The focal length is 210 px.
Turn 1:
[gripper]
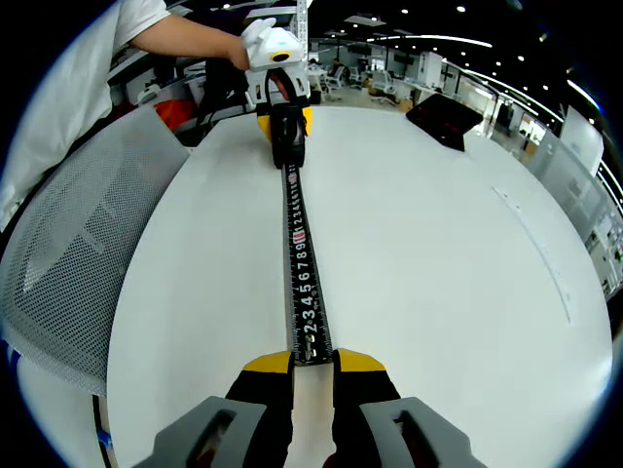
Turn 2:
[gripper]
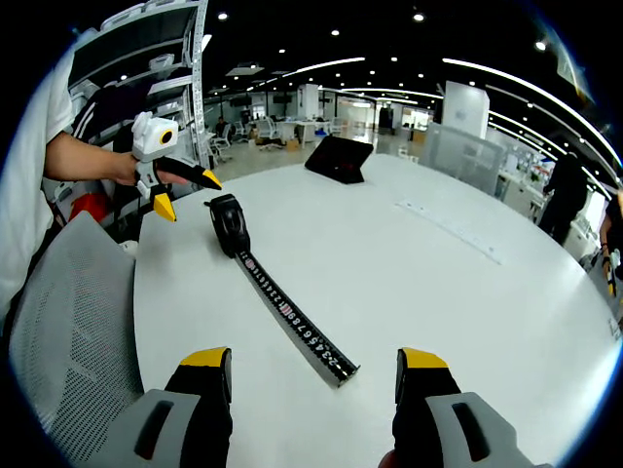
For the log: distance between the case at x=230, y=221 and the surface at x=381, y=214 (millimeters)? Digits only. 300
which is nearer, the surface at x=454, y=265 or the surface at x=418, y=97 surface at x=454, y=265
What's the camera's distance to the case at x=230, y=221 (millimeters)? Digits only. 279
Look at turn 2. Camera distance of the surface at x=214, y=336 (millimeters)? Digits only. 197
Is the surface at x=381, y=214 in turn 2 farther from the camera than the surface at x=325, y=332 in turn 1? yes
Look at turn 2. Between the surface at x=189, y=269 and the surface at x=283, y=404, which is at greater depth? surface at x=189, y=269
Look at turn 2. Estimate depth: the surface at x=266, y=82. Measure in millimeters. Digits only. 4244
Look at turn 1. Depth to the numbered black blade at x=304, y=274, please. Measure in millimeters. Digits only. 156
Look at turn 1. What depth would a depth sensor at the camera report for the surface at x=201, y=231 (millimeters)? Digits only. 196
